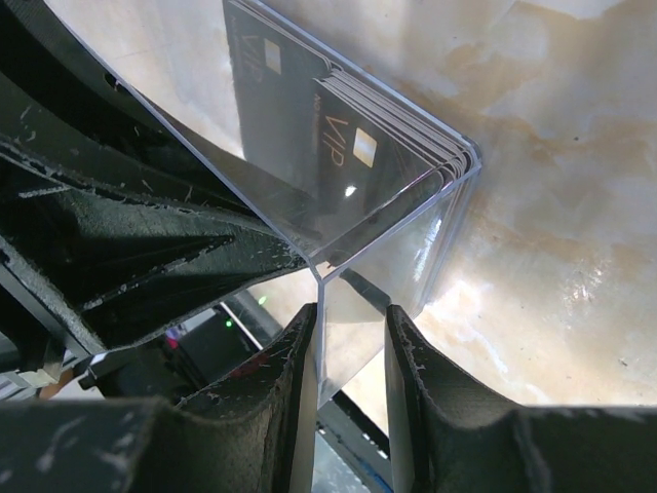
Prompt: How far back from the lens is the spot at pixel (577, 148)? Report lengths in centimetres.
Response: approximately 9.9 centimetres

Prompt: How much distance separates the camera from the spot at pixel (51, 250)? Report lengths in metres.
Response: approximately 0.125 metres

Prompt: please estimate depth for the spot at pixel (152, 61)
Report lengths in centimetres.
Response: approximately 28.3 centimetres

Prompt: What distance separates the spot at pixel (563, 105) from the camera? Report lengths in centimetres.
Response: approximately 9.7 centimetres

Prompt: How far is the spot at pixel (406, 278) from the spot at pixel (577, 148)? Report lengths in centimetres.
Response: approximately 6.9 centimetres

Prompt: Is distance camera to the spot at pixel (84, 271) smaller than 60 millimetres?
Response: nope

